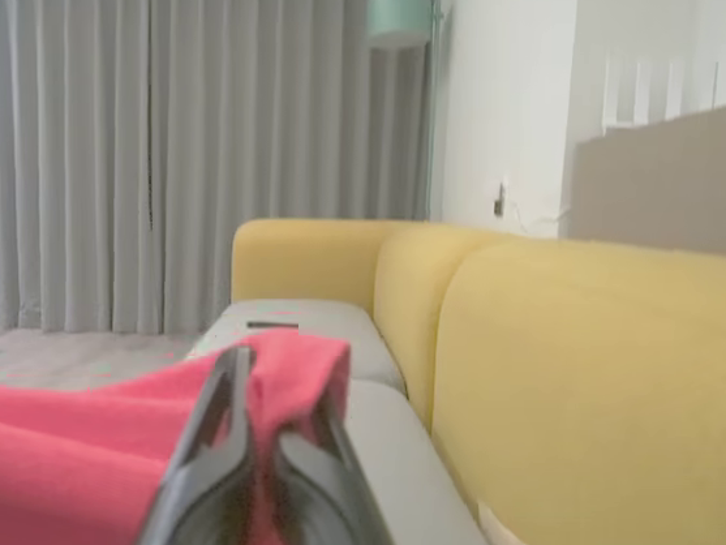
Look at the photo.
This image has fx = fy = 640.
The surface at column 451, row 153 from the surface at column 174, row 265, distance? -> ~160 centimeters.
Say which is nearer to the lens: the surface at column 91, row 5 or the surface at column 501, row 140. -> The surface at column 501, row 140.
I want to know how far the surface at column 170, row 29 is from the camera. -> ~337 centimeters.
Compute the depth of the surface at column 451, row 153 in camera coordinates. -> ~292 centimeters.
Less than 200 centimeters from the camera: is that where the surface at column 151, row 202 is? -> Nope.
